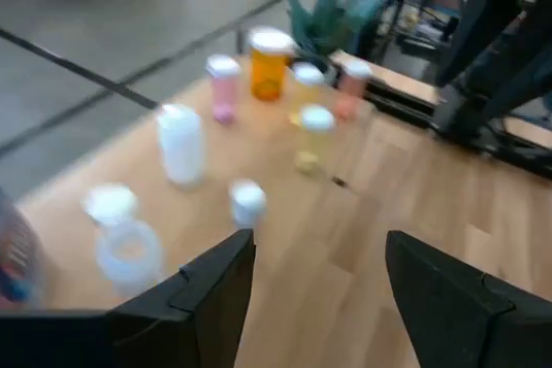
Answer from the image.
If the yellow bottle at <309, 76> had to go to where the white bottle at <181, 127> is, what would the move be in the camera's left/right, up/down and forward/back directions? Use millimeters.
Left by 102 mm, down by 59 mm, back by 60 mm
Can you tell me if the pink bottle at <224, 68> is right or left of the yellow bottle at <309, 76> in this shot?
Left
Is the white bottle at <181, 127> too wide to go between the gripper's fingers at their full opening of 52 mm?
No
Does the pink bottle at <224, 68> need to move down or up in the image so that it reaches the white bottle at <181, 127>?
Down
